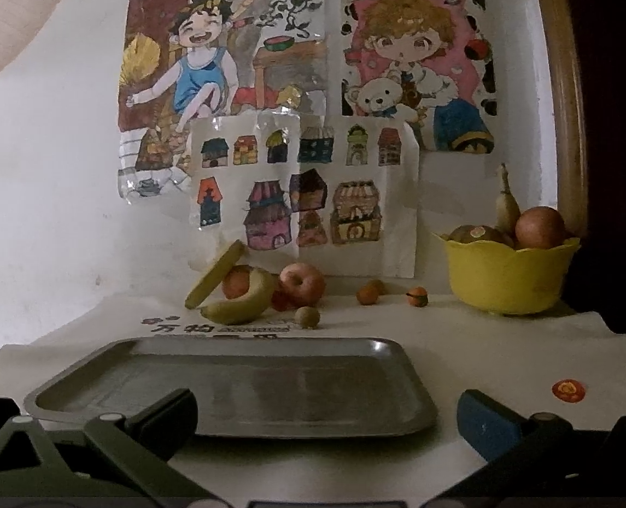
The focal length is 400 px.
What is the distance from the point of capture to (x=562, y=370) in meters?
0.308

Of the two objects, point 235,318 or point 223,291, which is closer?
point 235,318

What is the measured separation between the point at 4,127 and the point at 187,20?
465 millimetres

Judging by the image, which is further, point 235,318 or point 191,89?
point 191,89

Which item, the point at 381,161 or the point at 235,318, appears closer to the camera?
the point at 235,318

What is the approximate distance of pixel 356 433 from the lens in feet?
0.709

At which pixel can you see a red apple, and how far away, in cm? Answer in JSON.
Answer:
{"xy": [303, 283], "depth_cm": 56.9}

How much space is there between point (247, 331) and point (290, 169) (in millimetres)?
278

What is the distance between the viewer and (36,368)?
13.91 inches

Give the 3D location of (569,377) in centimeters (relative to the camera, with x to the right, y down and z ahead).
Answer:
(22.8, 10.5, 29.4)

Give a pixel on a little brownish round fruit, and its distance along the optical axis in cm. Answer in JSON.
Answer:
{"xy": [307, 318], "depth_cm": 48.0}

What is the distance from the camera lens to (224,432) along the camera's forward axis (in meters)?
0.217

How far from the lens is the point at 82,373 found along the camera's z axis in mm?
314

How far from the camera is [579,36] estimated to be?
441 mm

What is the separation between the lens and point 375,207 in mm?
634

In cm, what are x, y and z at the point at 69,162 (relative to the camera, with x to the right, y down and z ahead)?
(-46.4, -18.4, 65.9)

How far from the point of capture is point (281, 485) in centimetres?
19.0

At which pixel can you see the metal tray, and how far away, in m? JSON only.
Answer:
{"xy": [236, 386], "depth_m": 0.325}

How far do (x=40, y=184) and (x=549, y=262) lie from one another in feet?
2.874

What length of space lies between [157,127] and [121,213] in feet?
0.539

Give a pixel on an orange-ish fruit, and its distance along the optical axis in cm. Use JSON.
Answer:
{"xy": [236, 281], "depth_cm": 59.5}
